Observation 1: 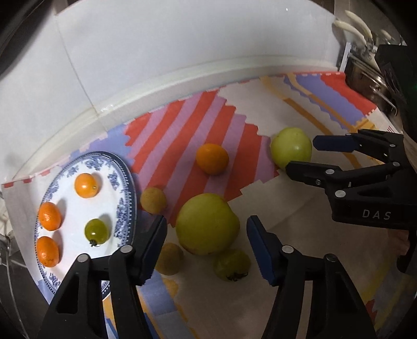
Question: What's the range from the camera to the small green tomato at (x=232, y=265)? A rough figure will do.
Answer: 10 centimetres

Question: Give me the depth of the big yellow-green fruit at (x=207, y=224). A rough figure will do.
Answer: 10 centimetres

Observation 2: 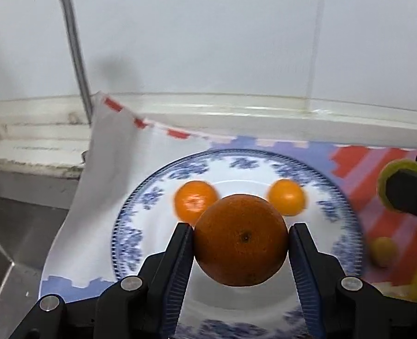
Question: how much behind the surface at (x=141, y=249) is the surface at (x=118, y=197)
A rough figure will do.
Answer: 5 centimetres

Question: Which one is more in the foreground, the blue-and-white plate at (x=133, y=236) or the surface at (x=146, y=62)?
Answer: the blue-and-white plate at (x=133, y=236)

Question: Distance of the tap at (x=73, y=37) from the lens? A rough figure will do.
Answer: 20 centimetres

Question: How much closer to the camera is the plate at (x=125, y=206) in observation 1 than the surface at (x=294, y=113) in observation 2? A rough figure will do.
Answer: 17 centimetres

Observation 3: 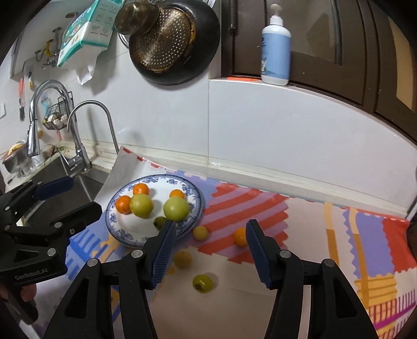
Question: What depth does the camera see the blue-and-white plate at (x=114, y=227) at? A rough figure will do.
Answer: 27 centimetres

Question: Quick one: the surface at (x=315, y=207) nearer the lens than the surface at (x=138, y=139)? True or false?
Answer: true

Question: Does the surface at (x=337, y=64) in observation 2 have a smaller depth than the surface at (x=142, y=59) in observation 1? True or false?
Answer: false

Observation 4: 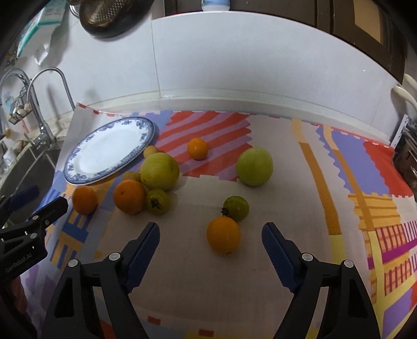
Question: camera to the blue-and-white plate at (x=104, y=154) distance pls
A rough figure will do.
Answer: 27 centimetres

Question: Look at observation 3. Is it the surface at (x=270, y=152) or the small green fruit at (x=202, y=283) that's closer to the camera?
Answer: the small green fruit at (x=202, y=283)

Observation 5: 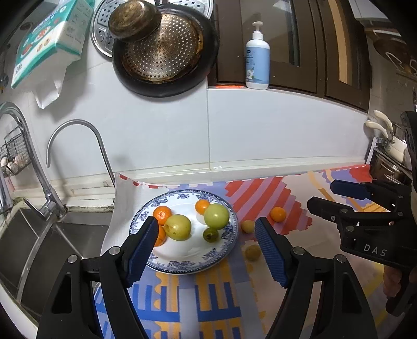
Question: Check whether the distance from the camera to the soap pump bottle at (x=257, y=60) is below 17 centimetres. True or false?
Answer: false

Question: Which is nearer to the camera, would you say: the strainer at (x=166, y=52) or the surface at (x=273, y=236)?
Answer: the surface at (x=273, y=236)

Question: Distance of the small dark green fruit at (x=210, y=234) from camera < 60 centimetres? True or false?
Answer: true

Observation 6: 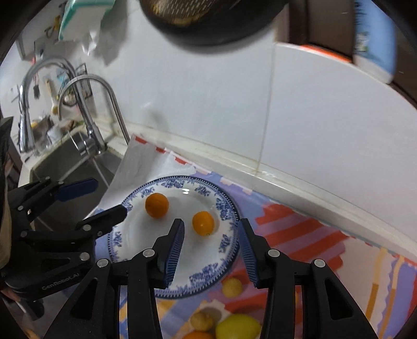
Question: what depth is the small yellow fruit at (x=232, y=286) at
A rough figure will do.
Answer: 16 centimetres

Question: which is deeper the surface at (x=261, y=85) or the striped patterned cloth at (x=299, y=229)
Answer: the striped patterned cloth at (x=299, y=229)

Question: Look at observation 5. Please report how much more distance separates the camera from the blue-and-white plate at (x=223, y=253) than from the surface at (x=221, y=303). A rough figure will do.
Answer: 6 centimetres

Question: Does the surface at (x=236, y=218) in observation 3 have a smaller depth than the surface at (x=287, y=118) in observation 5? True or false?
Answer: true

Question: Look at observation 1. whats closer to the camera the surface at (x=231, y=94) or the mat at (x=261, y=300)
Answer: the mat at (x=261, y=300)

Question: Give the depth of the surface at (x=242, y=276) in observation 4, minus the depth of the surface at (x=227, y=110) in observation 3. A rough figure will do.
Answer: -18 centimetres

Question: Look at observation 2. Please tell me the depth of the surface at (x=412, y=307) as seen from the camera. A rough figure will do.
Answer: 6 centimetres

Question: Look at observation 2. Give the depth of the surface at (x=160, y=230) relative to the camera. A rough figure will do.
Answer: 25 centimetres

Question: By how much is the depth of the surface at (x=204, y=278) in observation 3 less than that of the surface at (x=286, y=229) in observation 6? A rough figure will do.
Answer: 4 centimetres

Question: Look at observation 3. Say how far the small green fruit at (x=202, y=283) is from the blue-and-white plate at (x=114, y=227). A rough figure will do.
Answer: 20 centimetres

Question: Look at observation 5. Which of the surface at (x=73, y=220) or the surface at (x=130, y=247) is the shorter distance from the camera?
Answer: the surface at (x=130, y=247)

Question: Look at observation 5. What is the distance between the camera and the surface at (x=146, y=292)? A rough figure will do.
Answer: 19 centimetres

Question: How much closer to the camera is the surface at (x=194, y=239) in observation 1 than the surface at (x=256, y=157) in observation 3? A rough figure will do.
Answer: 24 centimetres

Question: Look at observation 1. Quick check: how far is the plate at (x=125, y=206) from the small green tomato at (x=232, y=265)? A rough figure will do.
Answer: 12 centimetres

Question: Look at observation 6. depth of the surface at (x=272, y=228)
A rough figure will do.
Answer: 23 centimetres

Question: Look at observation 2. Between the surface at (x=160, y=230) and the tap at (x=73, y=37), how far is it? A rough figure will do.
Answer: 18 centimetres

